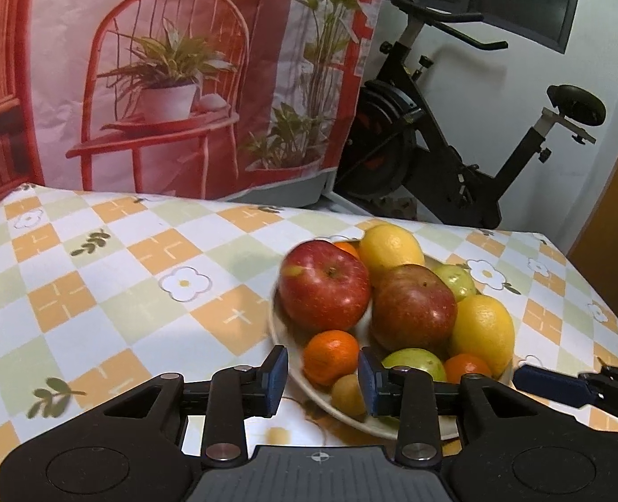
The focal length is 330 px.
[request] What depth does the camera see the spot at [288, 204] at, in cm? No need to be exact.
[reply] 121 centimeters
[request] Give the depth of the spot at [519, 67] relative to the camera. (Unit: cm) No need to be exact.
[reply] 97 centimeters
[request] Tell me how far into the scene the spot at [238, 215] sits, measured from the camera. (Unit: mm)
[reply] 365 millimeters
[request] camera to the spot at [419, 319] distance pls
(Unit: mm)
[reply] 202 millimeters
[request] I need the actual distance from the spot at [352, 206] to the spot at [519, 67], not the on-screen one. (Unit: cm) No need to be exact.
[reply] 93 centimeters
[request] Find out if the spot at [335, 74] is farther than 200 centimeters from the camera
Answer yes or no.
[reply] no
